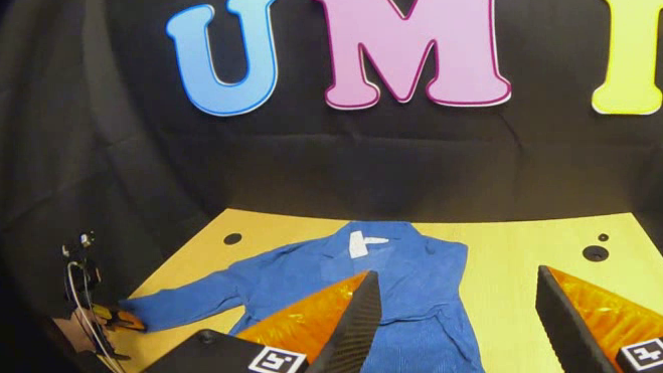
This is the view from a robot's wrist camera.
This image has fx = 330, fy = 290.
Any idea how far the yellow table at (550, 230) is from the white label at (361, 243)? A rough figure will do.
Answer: 44 centimeters
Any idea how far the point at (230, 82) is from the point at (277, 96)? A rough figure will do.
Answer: 14 centimeters
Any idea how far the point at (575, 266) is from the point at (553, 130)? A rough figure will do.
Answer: 32 centimeters
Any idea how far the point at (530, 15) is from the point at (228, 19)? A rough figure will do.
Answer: 66 centimeters
